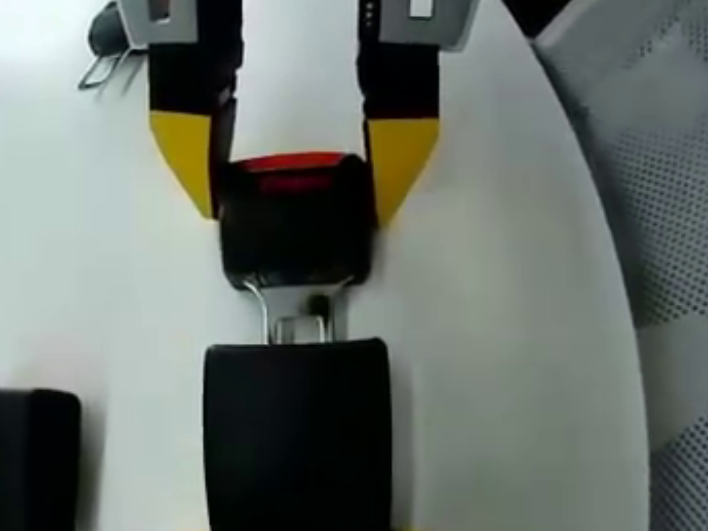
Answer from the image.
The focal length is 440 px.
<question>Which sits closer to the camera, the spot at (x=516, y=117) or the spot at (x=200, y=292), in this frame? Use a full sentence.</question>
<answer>Between the spot at (x=516, y=117) and the spot at (x=200, y=292), the one that comes first in depth is the spot at (x=200, y=292).</answer>
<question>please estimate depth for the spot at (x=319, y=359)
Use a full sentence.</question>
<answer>The spot at (x=319, y=359) lies at roughly 10.8 cm from the camera.</answer>
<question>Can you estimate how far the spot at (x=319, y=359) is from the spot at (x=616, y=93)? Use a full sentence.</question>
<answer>The Euclidean distance from the spot at (x=616, y=93) to the spot at (x=319, y=359) measures 20.6 cm.</answer>
